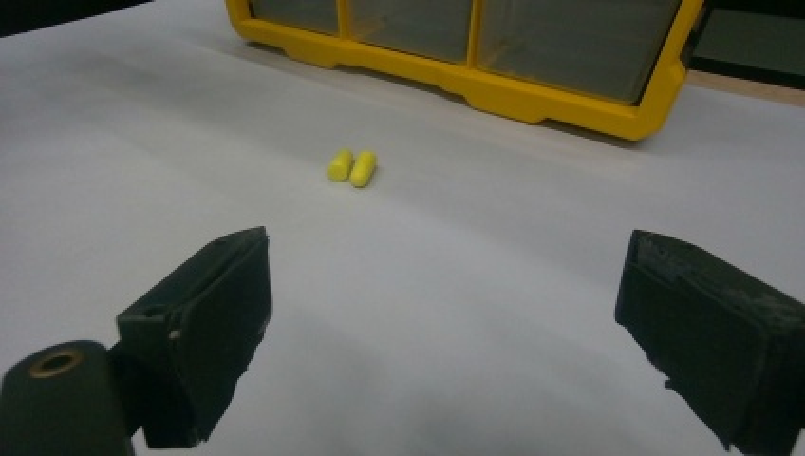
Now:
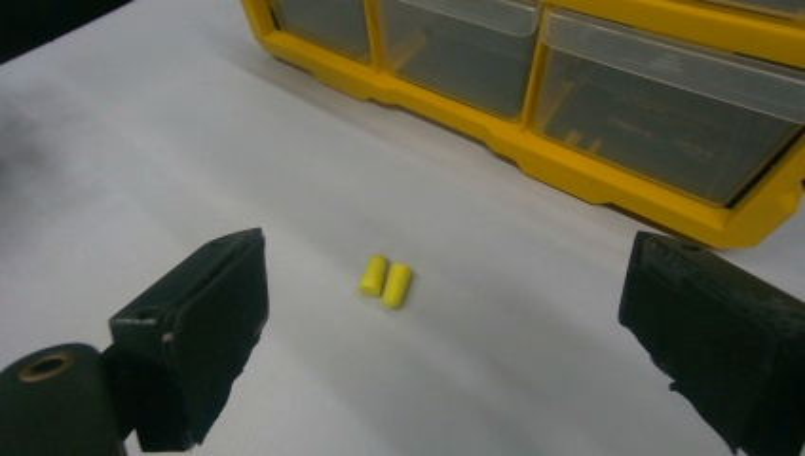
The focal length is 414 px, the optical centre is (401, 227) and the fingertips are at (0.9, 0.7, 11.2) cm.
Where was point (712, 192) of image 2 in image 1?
[625, 94]
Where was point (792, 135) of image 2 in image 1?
[670, 20]
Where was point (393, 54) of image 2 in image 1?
[357, 27]
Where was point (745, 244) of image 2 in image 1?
[654, 128]
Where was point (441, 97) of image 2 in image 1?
[398, 53]
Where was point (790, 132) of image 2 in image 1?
[669, 17]
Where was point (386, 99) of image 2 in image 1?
[351, 62]
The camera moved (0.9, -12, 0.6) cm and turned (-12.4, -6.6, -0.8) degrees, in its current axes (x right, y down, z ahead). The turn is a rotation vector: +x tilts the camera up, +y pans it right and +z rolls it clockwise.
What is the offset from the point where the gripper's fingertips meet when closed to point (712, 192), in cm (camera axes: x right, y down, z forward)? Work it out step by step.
Match in image 1: (625, 94)
Lens distortion: small
With the camera's turn undone = (625, 94) rotated by (12.4, 6.6, 0.8) degrees = (723, -26)
Parallax in y = -26 − 192 = -218 px
Pixels from centre = -26 − 227 = -253 px
Depth = (focal length × move down − pixels from centre × move ahead) ÷ parallax = (414 × (-12) − (-253) × 0.6) ÷ (-218) = (-4968 − (-151.8)) ÷ (-218) = -4816.2 ÷ (-218) = 22.1 cm
Right of the camera ≈ 16.8 cm
Down from the camera ≈ -1.9 cm
From the fingertips = (right, down, depth) − fingertips = (16.8, -1.9, 22.1) − (0.9, 0.7, 11.2) = (15.9, -2.6, 10.9) cm
Between the fingers? no
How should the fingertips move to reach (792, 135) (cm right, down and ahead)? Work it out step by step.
Match in image 1: (670, 20)
Lens distortion: small
With the camera's turn undone = (670, 20) rotated by (12.4, 6.6, 0.8) degrees = (800, -132)
Parallax in y = -132 − 135 = -267 px
Pixels from centre = -132 − 227 = -359 px
Depth = (focal length × move down − pixels from centre × move ahead) ÷ parallax = (414 × (-12) − (-359) × 0.6) ÷ (-267) = (-4968 − (-215.4)) ÷ (-267) = -4752.6 ÷ (-267) = 17.8 cm
Right of the camera = (x − centre x) × depth ÷ focal length = (792 − 401) × 17.8 ÷ 414 = 16.8 cm
Down from the camera = (y − centre y) × depth ÷ focal length = (135 − 227) × 17.8 ÷ 414 = -4.0 cm
From the fingertips = (right, down, depth) − fingertips = (16.8, -4.0, 17.8) − (0.9, 0.7, 11.2) = (15.9, -4.7, 6.6) cm
Between the fingers? no
